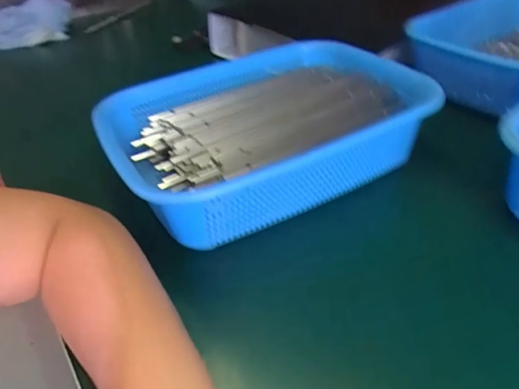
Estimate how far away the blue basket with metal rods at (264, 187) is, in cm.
39.3
